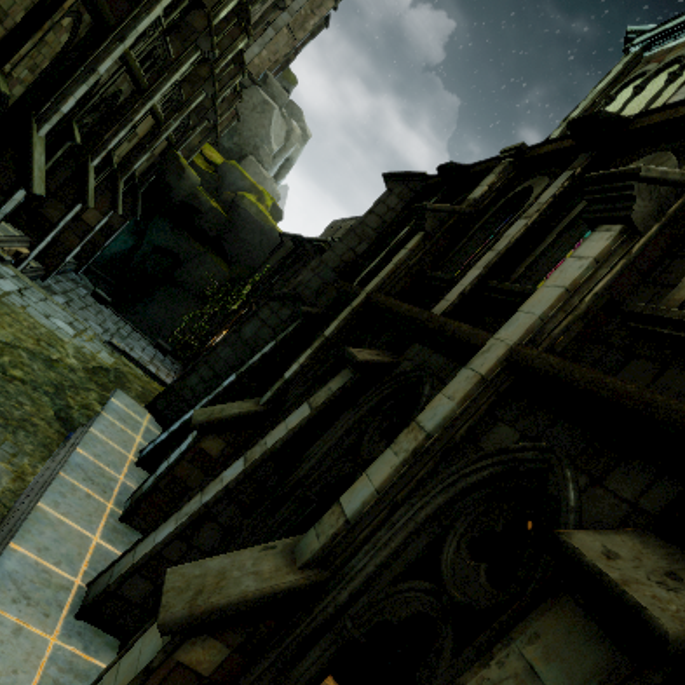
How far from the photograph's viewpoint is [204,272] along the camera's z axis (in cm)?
3752

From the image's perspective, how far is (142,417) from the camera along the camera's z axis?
1388 cm

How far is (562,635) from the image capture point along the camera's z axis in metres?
2.31

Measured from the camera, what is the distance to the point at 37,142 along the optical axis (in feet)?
48.7

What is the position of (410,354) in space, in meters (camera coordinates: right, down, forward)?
(0.85, 0.18, 6.79)

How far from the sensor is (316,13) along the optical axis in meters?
47.5

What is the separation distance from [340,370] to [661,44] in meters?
11.0

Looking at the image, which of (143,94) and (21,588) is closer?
(21,588)

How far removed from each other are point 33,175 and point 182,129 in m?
18.5

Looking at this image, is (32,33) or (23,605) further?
(32,33)

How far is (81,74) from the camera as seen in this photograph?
578 inches

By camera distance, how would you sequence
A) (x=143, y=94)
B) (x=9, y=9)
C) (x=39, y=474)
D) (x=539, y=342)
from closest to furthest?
1. (x=539, y=342)
2. (x=39, y=474)
3. (x=9, y=9)
4. (x=143, y=94)

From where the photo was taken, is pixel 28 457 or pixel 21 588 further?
pixel 28 457

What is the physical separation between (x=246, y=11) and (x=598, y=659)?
26.0 metres

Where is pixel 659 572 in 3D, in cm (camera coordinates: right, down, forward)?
(141, 102, 226)

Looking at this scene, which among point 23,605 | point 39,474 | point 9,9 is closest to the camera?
point 23,605

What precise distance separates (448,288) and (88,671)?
20.4ft

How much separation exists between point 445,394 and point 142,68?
18.3 metres

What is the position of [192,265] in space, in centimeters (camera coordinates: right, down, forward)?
(-944, -468, 3757)

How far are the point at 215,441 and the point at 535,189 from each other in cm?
639

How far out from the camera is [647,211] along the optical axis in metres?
4.52

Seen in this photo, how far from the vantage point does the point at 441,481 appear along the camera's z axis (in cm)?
429

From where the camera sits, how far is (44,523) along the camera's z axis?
7.76m
